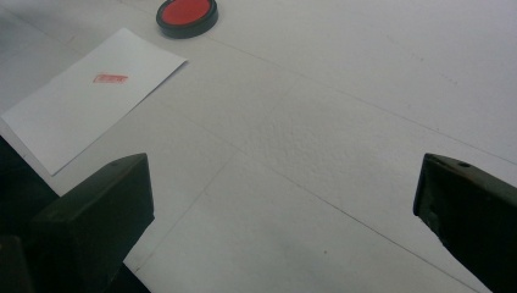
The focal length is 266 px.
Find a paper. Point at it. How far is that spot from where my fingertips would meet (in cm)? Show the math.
Where the fingertips would meet: pixel (278, 161), depth ≈ 11.2 cm
Paper: pixel (90, 97), depth ≈ 25.4 cm
Ahead = object depth − fingertip depth = 25.4 − 11.2 = 14.2 cm
Right of the fingertips ≈ -17.0 cm
Down from the fingertips ≈ -5.4 cm
Distance = √(ahead² + right² + down²) = √(14.2² + (-17.0)² + (-5.4)²) = 22.8 cm
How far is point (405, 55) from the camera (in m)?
0.238
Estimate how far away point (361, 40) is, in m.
0.254
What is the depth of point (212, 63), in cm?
25.9
